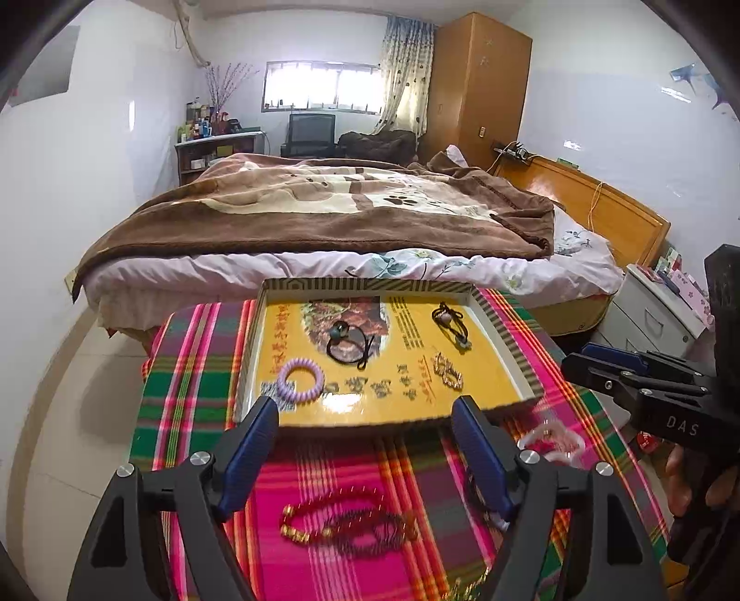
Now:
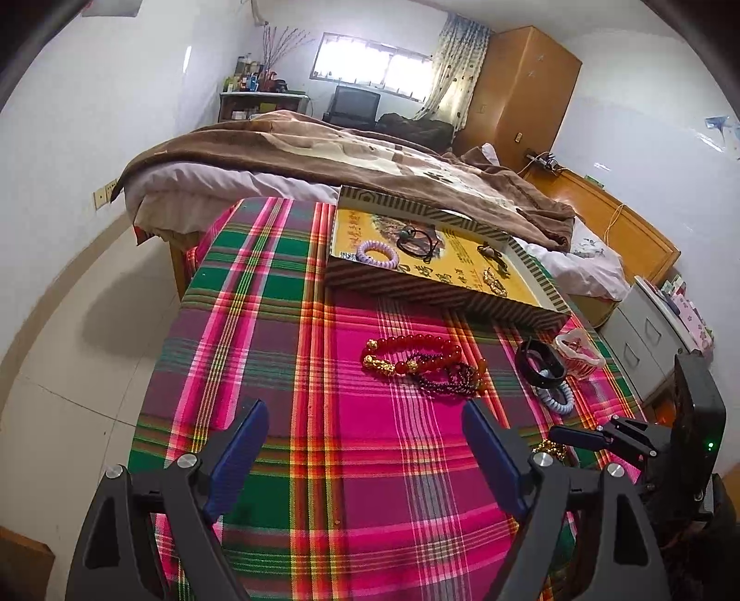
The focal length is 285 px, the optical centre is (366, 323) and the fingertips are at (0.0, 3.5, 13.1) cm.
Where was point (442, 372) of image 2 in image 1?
[365, 529]
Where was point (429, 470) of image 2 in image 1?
out of view
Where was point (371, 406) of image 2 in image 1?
[291, 573]
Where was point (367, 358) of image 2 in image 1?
[283, 529]
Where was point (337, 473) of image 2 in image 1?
out of view
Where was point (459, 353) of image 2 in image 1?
[387, 502]
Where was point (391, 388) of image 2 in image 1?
[309, 553]
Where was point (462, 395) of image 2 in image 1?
[388, 548]
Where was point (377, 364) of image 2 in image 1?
[292, 535]
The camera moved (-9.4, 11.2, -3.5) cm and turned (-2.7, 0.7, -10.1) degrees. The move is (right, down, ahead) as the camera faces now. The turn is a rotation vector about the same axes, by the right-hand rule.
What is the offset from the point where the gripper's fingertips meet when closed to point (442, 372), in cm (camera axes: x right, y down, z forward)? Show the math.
Match in image 1: (365, 529)
Lens distortion: too large to triangulate
Depth by eye ≈ 23.2 cm
Right of the camera ≈ 6.3 cm
Down from the camera ≈ 4.1 cm
From the fingertips = (right, down, depth) - fingertips = (6.3, 4.1, 23.2) - (0.0, 3.5, 13.1) = (6.3, 0.6, 10.1) cm
If I closed now, would that point be between the fingertips? no
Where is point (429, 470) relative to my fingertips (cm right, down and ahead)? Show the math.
Match in image 1: out of view, so can't triangulate
Depth by eye ≈ 16.5 cm
Right of the camera ≈ 4.1 cm
Down from the camera ≈ 9.6 cm
From the fingertips = (right, down, depth) - fingertips = (4.1, 9.6, 16.5) - (0.0, 3.5, 13.1) = (4.1, 6.1, 3.4) cm
If I closed now, would that point be between the fingertips? no
